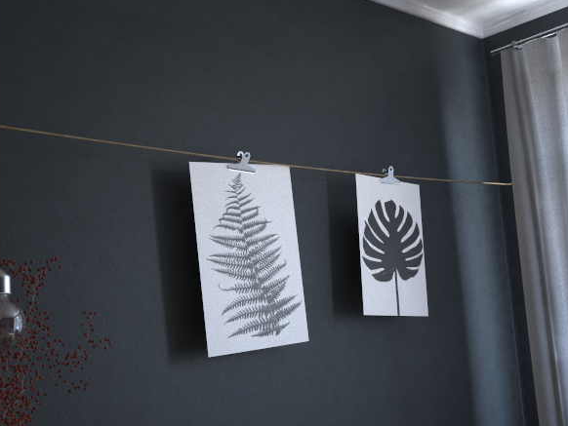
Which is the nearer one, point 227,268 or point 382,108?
point 227,268

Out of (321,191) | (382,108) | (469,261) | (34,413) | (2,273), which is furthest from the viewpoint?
(469,261)

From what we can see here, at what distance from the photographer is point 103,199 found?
2786 millimetres

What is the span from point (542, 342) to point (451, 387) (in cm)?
48

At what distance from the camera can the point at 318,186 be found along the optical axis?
3.47 m

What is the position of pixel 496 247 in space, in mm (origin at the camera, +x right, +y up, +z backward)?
(1047, -169, -4249)

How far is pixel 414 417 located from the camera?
3.62m

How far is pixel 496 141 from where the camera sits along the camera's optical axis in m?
4.38

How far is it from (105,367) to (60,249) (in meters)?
0.39

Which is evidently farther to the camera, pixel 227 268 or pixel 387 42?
pixel 387 42

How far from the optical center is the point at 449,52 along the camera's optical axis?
4265 millimetres

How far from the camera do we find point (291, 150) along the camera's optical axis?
340 cm

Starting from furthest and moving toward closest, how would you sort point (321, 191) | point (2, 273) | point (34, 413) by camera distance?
point (321, 191), point (34, 413), point (2, 273)

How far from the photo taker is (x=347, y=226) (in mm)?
3545

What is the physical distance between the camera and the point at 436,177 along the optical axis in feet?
13.2

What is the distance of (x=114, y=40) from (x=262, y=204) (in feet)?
2.49

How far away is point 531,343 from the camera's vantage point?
3.93m

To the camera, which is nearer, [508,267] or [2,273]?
[2,273]

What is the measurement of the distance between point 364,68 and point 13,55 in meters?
1.64

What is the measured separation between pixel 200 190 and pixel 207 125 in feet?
1.02

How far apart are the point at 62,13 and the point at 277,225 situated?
3.39ft

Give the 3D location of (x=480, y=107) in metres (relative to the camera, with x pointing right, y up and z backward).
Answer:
(0.99, 0.53, -4.37)

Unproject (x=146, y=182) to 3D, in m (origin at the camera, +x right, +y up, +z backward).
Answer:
(-0.46, 0.10, -2.91)
